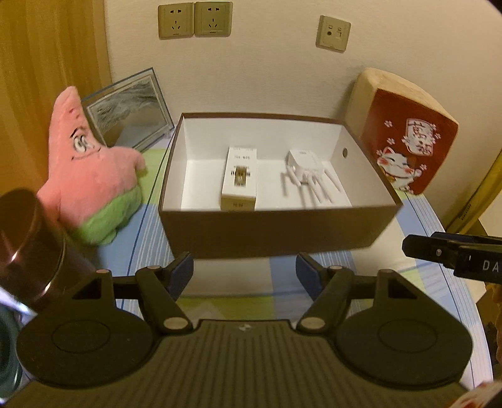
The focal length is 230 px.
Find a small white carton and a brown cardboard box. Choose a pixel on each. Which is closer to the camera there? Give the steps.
Small white carton: pixel (240, 179), depth ≈ 41.6 cm
Brown cardboard box: pixel (276, 232), depth ≈ 29.7 cm
Comparison: 29.7 < 41.6
Closer to the camera: brown cardboard box
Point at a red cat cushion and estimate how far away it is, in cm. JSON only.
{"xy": [405, 132], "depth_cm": 38.9}
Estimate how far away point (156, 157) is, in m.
0.50
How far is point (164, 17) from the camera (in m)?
0.39
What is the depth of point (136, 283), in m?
0.08
